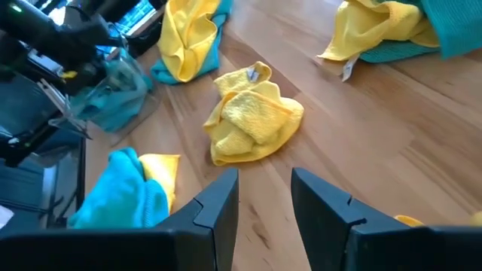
Input: Sweeping your eyes across from the right edge, would the blue towel at (161, 74) be seen before or after the midpoint?
Options: before | after
Output: after
Input: Is there more horizontal room between the blue towel at (161, 74) and the right edge of the photo than between it and the left edge?
Options: no | yes
Output: yes
